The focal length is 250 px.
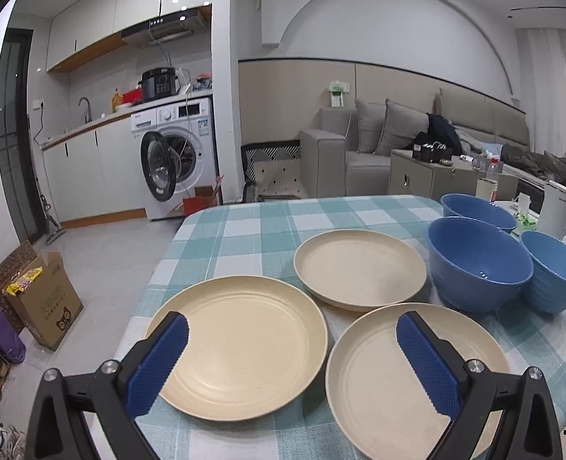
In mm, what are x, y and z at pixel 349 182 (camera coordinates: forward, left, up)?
(1557, -429, 311)

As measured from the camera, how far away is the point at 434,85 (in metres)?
1.911

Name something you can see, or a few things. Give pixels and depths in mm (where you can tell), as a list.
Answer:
- lighter bowl [558,275]
- cardboard box [43,299]
- white kettle [556,208]
- large bowl [479,269]: 292 mm
- checked tablecloth [254,230]: 510 mm

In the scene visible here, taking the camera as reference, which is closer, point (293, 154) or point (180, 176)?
point (180, 176)

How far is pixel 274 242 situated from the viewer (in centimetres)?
46.3

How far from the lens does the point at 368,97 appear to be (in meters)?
1.994

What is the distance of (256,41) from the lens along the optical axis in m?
1.736

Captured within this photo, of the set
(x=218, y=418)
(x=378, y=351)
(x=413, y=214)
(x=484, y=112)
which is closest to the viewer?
(x=218, y=418)

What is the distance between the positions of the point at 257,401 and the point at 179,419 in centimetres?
7.9

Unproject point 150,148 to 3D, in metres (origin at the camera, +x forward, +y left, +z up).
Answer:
(1.473, 0.909, 0.563)

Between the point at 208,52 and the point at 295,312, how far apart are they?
2.352m

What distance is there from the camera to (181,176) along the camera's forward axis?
164.7cm

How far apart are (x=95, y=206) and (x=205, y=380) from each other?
7.479 feet

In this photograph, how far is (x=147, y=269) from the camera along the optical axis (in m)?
1.207

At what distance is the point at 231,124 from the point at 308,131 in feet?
2.032

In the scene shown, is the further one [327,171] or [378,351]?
[327,171]

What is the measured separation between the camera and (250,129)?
2.098 metres

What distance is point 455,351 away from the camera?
0.223 feet
